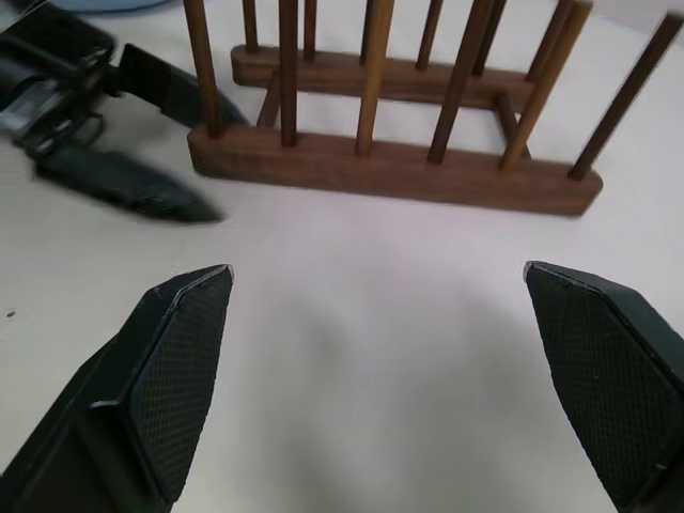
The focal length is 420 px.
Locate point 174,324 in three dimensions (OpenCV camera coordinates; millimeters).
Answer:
(-27, 11, 70)

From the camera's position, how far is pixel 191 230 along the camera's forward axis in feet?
0.645

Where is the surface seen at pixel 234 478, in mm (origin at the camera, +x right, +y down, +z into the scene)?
(-32, 70, 131)

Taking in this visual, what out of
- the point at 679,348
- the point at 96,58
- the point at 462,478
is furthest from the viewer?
the point at 96,58

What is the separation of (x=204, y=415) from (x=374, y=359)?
0.087m

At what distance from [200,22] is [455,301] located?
0.159 metres

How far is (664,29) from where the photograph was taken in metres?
0.160

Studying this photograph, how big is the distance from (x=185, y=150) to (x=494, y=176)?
6.60 inches

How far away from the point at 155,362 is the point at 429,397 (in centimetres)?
11.1

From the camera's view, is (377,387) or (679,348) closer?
(679,348)

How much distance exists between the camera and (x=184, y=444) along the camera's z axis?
73 millimetres

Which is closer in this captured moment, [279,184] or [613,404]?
[613,404]

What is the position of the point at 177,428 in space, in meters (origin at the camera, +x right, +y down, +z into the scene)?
(-0.027, 0.029, 0.071)

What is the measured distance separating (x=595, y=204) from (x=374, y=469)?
185 millimetres

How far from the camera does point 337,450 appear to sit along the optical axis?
13.9 cm

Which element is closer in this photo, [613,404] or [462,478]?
[613,404]

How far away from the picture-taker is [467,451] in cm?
13.6

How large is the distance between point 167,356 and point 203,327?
17mm

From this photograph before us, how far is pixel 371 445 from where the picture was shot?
14.0cm

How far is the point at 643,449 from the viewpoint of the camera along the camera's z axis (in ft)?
0.206

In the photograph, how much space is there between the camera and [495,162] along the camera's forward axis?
0.709 feet

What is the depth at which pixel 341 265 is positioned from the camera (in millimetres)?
190

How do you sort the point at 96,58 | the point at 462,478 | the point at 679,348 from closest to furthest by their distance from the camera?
the point at 679,348, the point at 462,478, the point at 96,58
